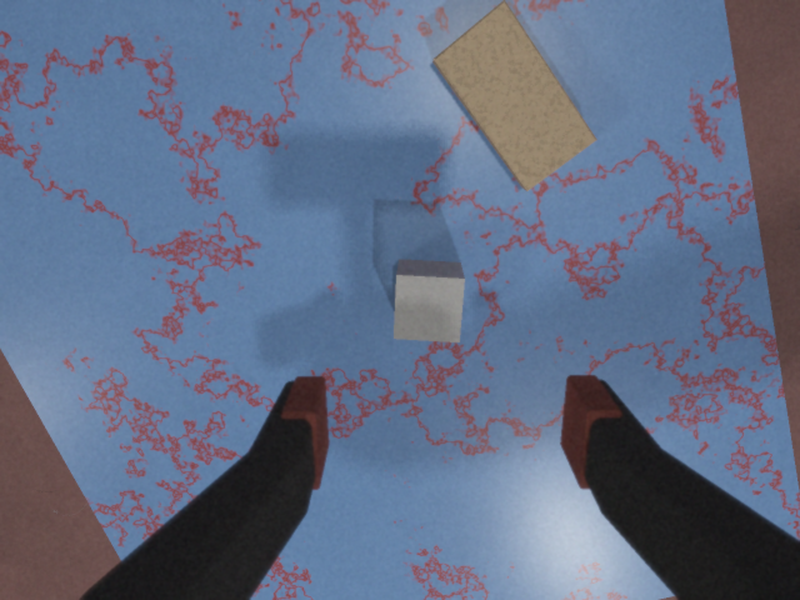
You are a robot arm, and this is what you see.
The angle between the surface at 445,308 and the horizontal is 0°.
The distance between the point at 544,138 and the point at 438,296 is 7.8 centimetres.
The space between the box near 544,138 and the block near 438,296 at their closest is 4.3 centimetres.
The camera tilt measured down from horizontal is 72°.
